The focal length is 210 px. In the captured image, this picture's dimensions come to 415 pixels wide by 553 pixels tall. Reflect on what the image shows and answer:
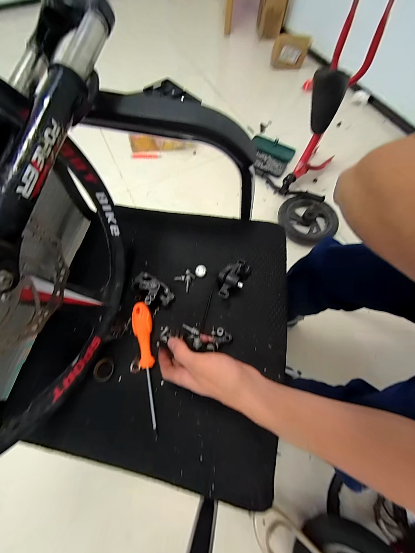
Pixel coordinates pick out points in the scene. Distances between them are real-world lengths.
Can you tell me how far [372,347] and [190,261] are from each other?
0.87 m

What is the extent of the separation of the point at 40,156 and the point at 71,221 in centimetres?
31.9

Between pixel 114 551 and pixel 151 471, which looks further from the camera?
pixel 114 551

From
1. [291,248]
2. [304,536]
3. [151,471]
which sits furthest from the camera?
[291,248]

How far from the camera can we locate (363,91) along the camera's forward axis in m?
1.23

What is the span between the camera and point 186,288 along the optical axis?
0.39 meters

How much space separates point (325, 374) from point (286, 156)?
1.08 metres

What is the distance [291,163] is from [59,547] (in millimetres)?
1641

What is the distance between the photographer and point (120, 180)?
1.04 metres

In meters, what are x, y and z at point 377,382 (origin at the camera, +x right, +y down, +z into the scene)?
(0.622, 0.388, 0.797)

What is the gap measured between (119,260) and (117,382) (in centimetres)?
20.9

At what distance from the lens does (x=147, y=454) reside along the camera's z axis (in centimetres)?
30.9

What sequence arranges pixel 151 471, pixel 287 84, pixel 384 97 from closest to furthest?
pixel 151 471 → pixel 384 97 → pixel 287 84

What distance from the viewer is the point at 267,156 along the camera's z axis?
1.11 metres

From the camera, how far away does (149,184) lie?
3.401 feet

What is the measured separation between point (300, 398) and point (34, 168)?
36.0 centimetres

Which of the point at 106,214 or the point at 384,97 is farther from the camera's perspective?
the point at 384,97

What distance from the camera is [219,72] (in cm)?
126.3

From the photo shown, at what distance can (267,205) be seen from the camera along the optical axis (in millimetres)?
1039

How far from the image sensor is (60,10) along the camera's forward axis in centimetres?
23.6

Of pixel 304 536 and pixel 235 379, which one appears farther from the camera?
pixel 304 536

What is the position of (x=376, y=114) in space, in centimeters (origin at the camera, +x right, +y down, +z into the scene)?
(99.3, -95.8, 123.3)

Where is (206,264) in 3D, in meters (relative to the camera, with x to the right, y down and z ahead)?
(-0.003, -0.025, 0.416)
